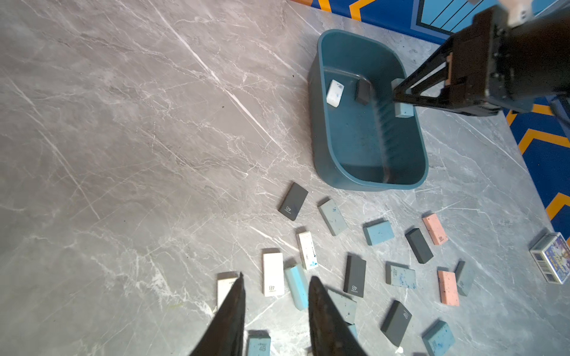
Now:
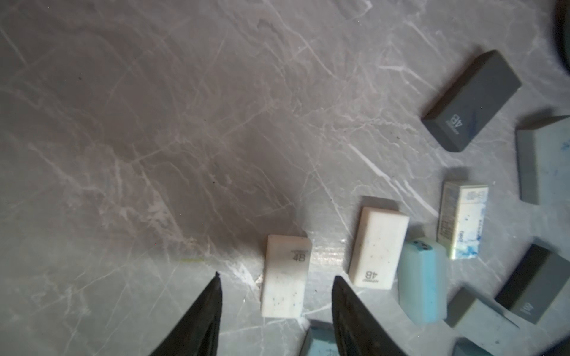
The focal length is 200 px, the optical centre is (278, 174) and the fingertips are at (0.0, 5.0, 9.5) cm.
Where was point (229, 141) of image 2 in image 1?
[195, 235]
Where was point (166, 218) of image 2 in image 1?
[161, 283]
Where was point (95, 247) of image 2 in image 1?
[118, 311]
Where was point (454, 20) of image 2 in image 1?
[279, 173]
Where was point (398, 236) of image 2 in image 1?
[279, 263]
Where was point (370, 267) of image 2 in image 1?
[270, 283]
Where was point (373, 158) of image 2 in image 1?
[262, 230]
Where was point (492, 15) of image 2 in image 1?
[293, 170]
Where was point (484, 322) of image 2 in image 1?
[337, 302]
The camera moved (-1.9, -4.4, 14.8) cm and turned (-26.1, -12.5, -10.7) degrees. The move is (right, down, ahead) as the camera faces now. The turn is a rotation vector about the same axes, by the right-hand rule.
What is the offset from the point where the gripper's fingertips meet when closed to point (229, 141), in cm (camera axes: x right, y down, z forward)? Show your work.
Same point in image 1: (195, 235)
Lens distortion: small, but non-square pixels can throw off triangulation
Depth ~ 10.7 cm
Right of the camera = (x - centre x) * depth / focal length = (229 - 278) * 10.7 / 200 = -2.6 cm
Down from the camera = (y - centre y) * depth / focal length = (141 - 174) * 10.7 / 200 = -1.8 cm
From the fingertips = (right, down, depth) - fingertips = (-2.6, -1.8, 10.7) - (0.0, 5.0, 9.5) = (-2.6, -6.8, 1.2) cm
Would closing now pinch that exact spot? no
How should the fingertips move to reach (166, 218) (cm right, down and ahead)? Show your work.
Same point in image 1: (161, 283)
Lens distortion: small, but non-square pixels can throw off triangulation
Depth ~ 11.1 cm
Right of the camera = (x - centre x) * depth / focal length = (166 - 278) * 11.1 / 200 = -6.2 cm
Down from the camera = (y - centre y) * depth / focal length = (218 - 174) * 11.1 / 200 = 2.4 cm
From the fingertips = (right, down, depth) - fingertips = (-6.2, 2.4, 11.1) - (0.0, 5.0, 9.5) = (-6.2, -2.6, 1.6) cm
Would closing now pinch that exact spot? no
